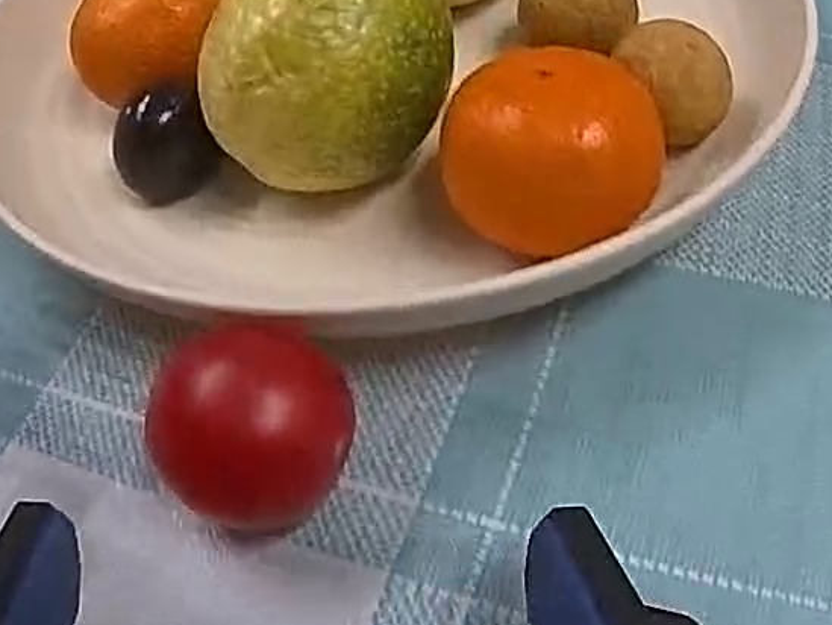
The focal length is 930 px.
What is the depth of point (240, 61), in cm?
17.7
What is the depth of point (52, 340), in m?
0.202
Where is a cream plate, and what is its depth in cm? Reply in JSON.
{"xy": [369, 261], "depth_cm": 19.3}
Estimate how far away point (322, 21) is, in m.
0.171
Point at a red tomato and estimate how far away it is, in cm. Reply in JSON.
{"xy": [250, 419], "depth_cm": 14.1}
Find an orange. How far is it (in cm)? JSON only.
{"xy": [553, 146], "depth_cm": 16.1}
